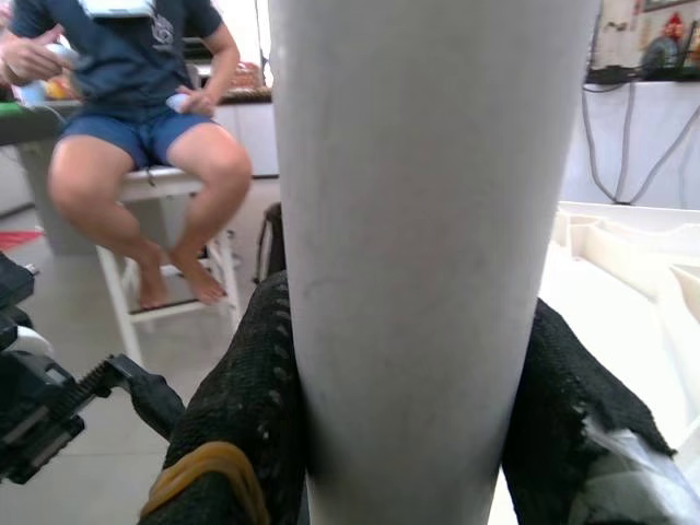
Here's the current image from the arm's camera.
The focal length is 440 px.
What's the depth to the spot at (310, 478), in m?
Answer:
0.07 m
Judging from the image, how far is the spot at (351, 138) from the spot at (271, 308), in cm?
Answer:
3 cm
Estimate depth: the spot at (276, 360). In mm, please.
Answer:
65 mm
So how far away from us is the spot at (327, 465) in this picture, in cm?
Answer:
7 cm
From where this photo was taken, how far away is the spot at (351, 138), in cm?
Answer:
5 cm
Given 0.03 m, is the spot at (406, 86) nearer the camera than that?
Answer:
no
